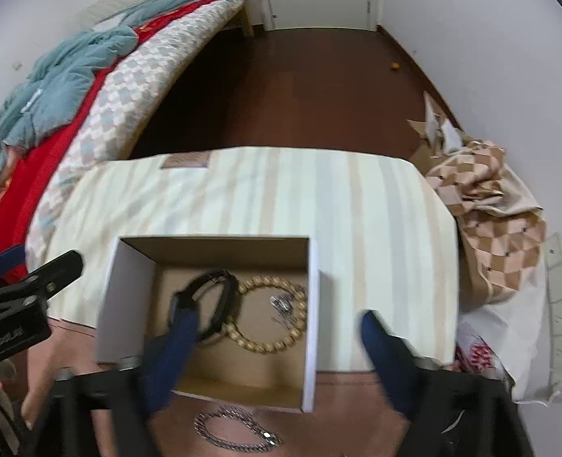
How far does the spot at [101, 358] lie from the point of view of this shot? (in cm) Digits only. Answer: 14.9
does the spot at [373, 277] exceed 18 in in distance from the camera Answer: no
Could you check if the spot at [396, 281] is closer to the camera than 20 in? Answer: yes
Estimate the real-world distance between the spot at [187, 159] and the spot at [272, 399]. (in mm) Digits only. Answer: 300
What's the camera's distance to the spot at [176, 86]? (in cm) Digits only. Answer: 126.6
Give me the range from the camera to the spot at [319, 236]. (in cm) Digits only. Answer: 24.7
